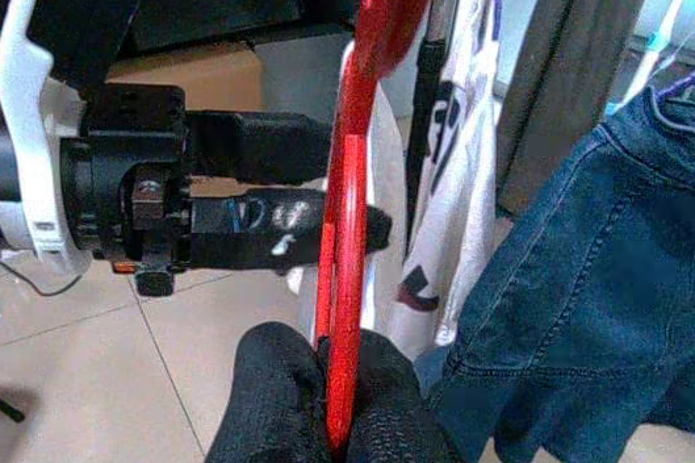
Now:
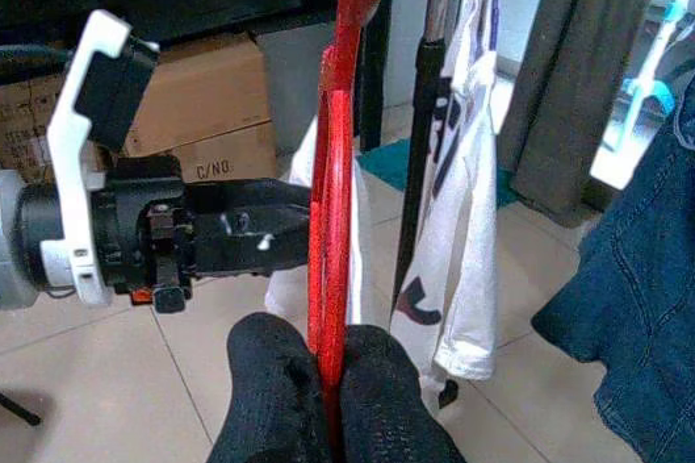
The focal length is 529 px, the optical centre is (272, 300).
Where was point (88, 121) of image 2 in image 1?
moved
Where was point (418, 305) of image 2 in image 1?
[420, 294]
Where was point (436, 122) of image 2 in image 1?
[436, 125]
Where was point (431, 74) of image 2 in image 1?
[432, 72]
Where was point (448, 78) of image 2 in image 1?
[448, 81]
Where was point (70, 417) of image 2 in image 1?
[55, 414]
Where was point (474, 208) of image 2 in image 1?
[475, 198]
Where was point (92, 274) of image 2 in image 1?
moved
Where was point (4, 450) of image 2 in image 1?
out of view
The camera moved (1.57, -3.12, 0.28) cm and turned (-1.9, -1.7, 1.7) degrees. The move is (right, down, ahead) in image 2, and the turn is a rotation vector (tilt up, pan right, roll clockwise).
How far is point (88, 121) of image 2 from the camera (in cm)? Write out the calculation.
In image 1: it moved, so can't triangulate
Depth ≈ 19.7 cm
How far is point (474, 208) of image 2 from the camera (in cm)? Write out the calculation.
In image 1: (475, 198)
Lens distortion: small
Without the rotation = (475, 198) rotated by (1.9, 1.7, -1.7) degrees = (491, 172)
Disparity in y = 172 - 208 = -36 px
Pixels from centre = 172 - 300 = -128 px
Depth = (focal length · move down - pixels from centre · move ahead) / disparity = (529 · (-3.12) - (-128) · 0.28) / (-36) = (-1650.48 - (-35.84)) / (-36) = -1614.64 / (-36) = 44.9 cm
